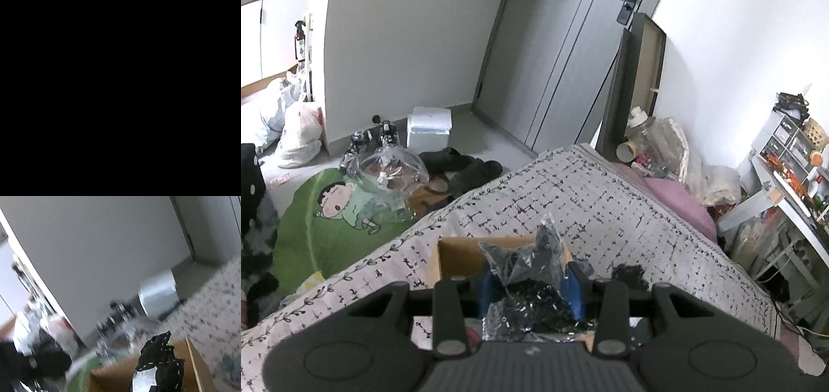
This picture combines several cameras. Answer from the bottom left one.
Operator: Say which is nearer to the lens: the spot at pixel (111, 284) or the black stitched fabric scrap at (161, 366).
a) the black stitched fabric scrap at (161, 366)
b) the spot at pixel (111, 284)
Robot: a
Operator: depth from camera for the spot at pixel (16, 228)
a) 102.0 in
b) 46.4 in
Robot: b
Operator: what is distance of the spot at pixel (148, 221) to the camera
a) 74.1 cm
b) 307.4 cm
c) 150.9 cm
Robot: c
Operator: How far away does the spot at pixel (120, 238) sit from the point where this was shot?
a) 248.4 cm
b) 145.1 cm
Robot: b
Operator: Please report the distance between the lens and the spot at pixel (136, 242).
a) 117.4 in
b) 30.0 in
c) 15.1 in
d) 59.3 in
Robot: d
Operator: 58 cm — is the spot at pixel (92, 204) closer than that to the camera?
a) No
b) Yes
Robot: a
